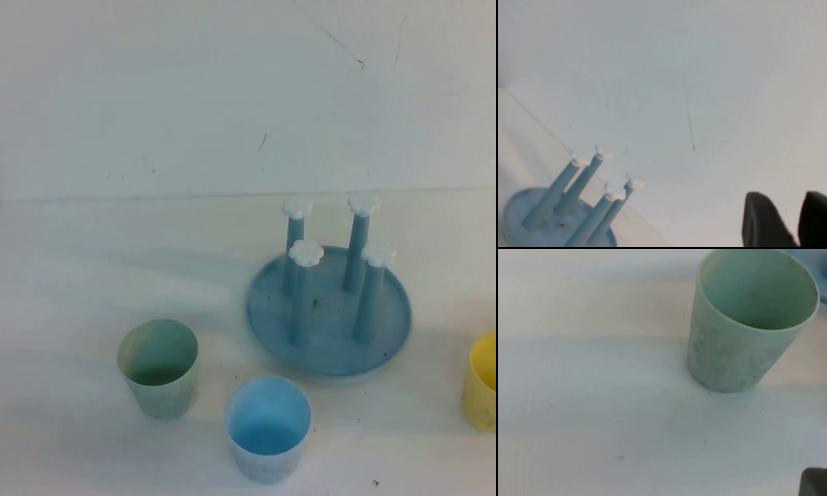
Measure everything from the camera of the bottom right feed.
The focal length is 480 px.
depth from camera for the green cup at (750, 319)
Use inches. 15.0 in.
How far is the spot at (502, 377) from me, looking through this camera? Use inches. 13.7 in.
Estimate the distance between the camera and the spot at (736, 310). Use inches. 14.9 in.
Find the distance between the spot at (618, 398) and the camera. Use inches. 13.9 in.
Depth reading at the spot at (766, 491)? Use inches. 12.9 in.
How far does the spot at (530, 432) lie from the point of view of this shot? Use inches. 12.8 in.
